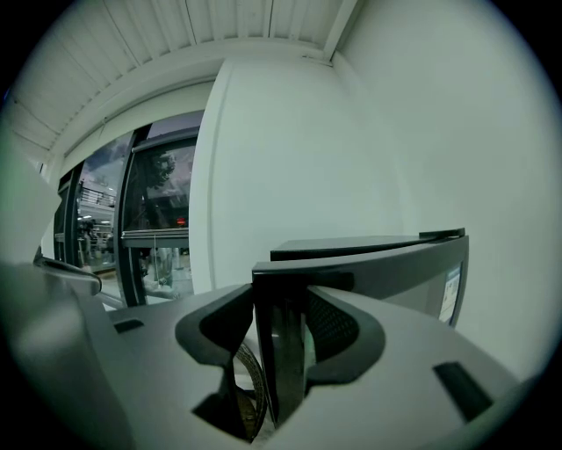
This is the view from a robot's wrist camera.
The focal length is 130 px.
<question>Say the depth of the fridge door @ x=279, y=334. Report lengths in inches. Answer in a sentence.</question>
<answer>The camera is 4 in from the fridge door @ x=279, y=334.</answer>
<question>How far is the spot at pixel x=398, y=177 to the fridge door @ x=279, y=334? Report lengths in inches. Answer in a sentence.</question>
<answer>The distance is about 32 in.</answer>
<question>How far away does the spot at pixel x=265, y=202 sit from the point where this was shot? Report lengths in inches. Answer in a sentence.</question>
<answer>The depth is 23 in.</answer>
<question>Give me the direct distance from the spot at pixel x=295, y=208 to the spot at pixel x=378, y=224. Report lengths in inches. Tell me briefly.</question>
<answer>Somewhere around 19 in.</answer>
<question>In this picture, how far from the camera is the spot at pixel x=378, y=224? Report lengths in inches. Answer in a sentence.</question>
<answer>I'd estimate 25 in.</answer>
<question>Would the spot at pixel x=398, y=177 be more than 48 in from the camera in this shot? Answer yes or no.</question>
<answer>No.</answer>
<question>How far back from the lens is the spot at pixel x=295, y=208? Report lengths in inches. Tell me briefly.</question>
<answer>23 in from the camera.</answer>
